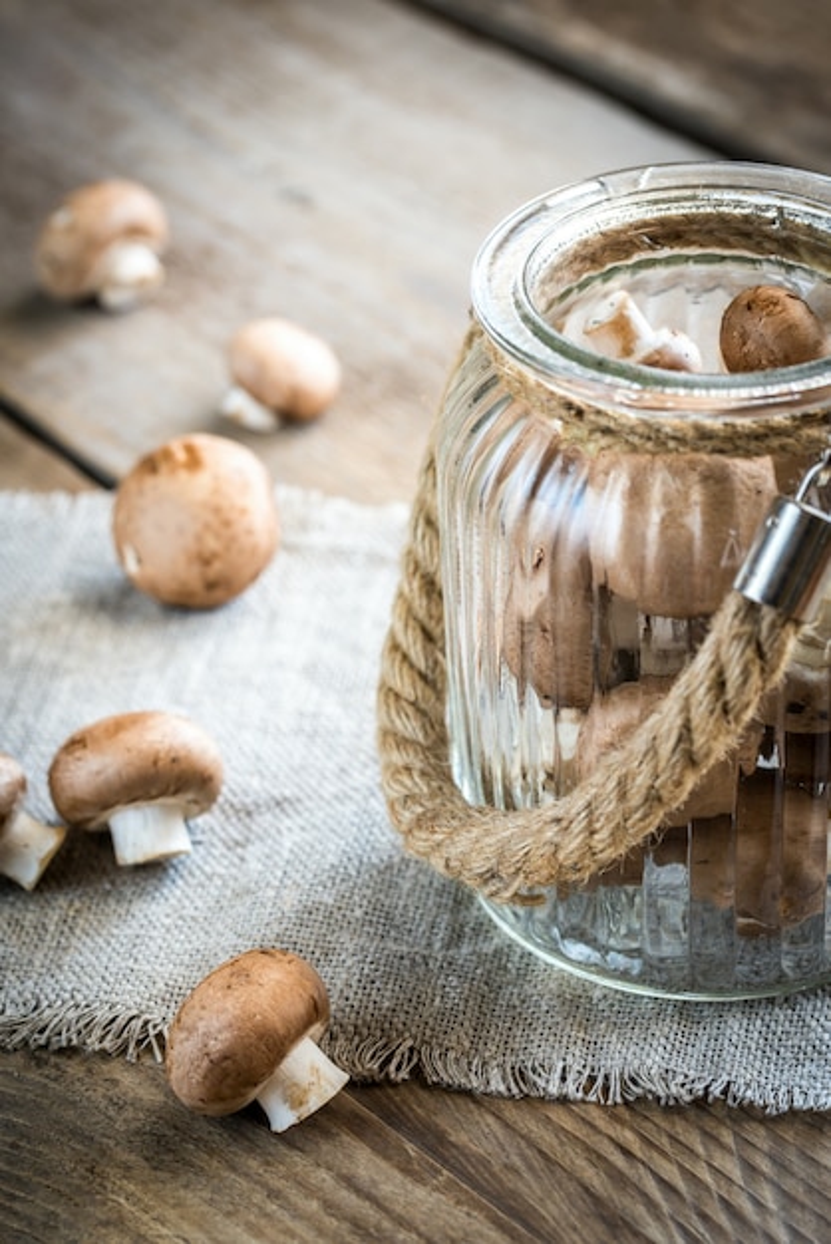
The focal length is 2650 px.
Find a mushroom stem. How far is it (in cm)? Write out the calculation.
Pixel: (299, 1086)
Opposite edges: (269, 1123), (327, 1058)
Span in pixels = sqrt((327 - 269)^2 + (1123 - 1058)^2) = 87 px
Actual span: about 1.9 cm
Distance = focal length * actual span / span in pixels = 2650 * 1.9 / 87 = 57.9 cm
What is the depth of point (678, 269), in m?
0.601
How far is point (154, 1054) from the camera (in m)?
0.600
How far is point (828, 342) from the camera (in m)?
0.571
